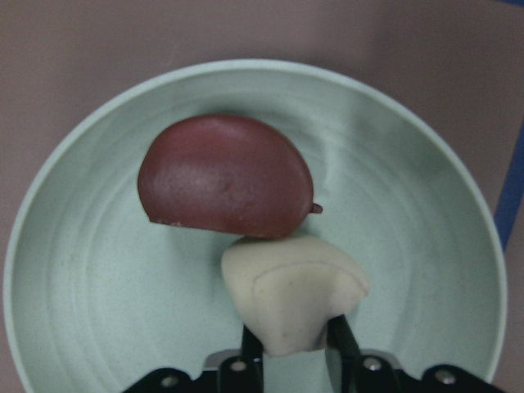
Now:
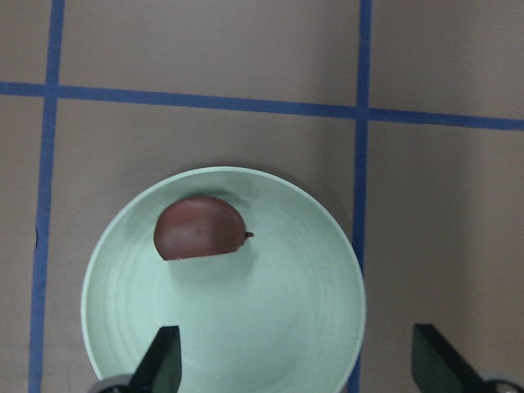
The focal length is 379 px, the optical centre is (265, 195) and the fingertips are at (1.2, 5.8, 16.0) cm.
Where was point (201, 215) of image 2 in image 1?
[233, 154]
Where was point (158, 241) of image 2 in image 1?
[145, 187]
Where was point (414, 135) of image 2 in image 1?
out of view
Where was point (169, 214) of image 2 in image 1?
[173, 139]
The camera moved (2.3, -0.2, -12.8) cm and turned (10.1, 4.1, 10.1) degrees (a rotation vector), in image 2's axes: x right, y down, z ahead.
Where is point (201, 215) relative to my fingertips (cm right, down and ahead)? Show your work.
Match in image 1: (233, 154)
Lens distortion: small
With the camera's turn undone = (233, 154) rotated by (-10.1, -4.1, -10.1) degrees = (205, 229)
Parallax in y = 229 - 215 = 14 px
Pixels from centre = 229 - 195 = 34 px
Depth = (focal length × move down - pixels from centre × move ahead) / parallax = (379 × (-0.2) - 34 × (-12.8)) / 14 = (-75.8 - (-435.2)) / 14 = 359.4 / 14 = 25.7 cm
Right of the camera = (x - centre x) × depth / focal length = (201 - 265) × 25.7 / 379 = -4.3 cm
Down from the camera = (y - centre y) × depth / focal length = (215 - 195) × 25.7 / 379 = 1.4 cm
Offset = (right, down, depth) - fingertips = (-4.3, 1.4, 25.7) - (1.2, 5.8, 16.0) = (-5.5, -4.4, 9.7) cm
Would closing now pinch that exact spot? no
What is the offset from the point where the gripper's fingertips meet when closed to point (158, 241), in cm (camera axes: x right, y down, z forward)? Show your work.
Match in image 1: (145, 187)
Lens distortion: small
With the camera's turn undone = (145, 187) rotated by (-10.1, -4.1, -10.1) degrees = (119, 279)
Parallax in x = 119 - 158 = -39 px
Pixels from centre = 119 - 265 = -146 px
Depth = (focal length × move right - pixels from centre × move ahead) / parallax = (379 × 2.3 - (-146) × (-12.8)) / (-39) = (871.7 - 1868.8) / (-39) = -997.1 / (-39) = 25.6 cm
Right of the camera = (x - centre x) × depth / focal length = (158 - 265) × 25.6 / 379 = -7.2 cm
Down from the camera = (y - centre y) × depth / focal length = (241 - 195) × 25.6 / 379 = 3.1 cm
Offset = (right, down, depth) - fingertips = (-7.2, 3.1, 25.6) - (1.2, 5.8, 16.0) = (-8.4, -2.7, 9.6) cm
Would closing now pinch that exact spot? no
